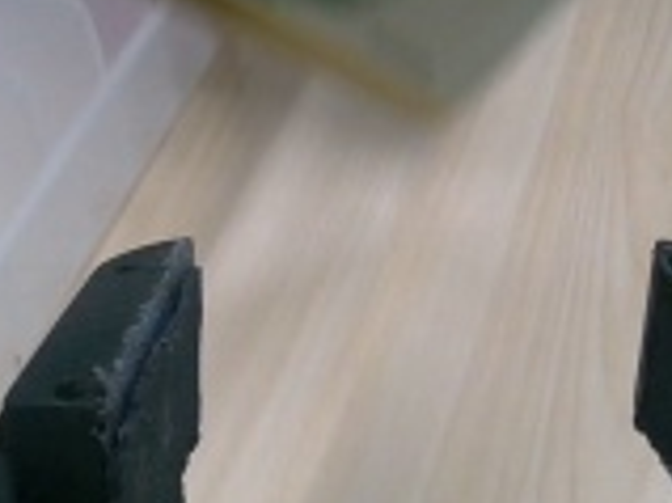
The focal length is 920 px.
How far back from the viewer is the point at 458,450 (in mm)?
206

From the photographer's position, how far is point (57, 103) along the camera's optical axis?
10.50 inches

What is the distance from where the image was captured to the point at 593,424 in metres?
0.210

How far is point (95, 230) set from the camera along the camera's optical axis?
229 millimetres

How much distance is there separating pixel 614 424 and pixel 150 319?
5.96 inches

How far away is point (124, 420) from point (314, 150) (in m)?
0.190

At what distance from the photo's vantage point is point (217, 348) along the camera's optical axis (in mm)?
221

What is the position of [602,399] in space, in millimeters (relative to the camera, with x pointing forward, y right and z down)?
(214, 62, 35)

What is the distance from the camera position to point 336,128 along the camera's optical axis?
0.264 m

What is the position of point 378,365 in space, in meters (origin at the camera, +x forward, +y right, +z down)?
(0.219, 0.010, 0.027)

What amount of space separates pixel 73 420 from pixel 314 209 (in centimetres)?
17.8

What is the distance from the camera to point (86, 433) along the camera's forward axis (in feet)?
0.236

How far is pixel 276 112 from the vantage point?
0.268m

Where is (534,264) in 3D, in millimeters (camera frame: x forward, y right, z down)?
(237, 51, 3)

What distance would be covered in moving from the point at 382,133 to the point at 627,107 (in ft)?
0.242

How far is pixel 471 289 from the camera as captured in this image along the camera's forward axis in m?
0.232

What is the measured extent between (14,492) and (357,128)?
0.206 metres
